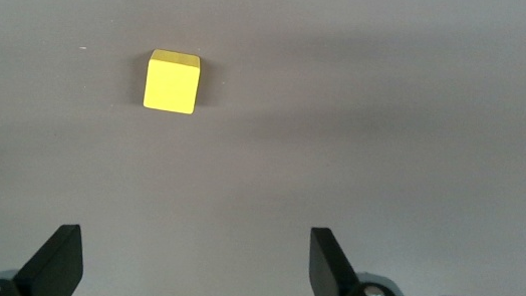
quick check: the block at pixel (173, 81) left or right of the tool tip left
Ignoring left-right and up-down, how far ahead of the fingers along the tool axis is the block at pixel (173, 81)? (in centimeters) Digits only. 21.8
